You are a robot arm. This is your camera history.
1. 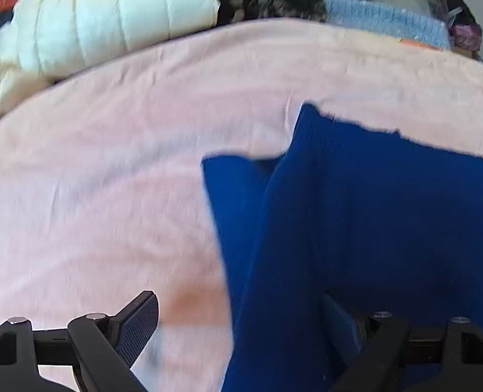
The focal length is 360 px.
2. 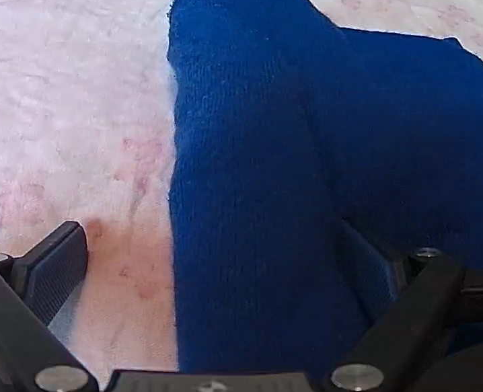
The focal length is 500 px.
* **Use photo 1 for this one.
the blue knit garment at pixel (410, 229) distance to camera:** 0.203 meters
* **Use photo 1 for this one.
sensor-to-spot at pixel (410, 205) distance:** 0.217 meters
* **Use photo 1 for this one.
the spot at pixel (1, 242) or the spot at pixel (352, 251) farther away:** the spot at pixel (1, 242)
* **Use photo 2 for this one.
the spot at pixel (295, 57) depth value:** 0.188 meters
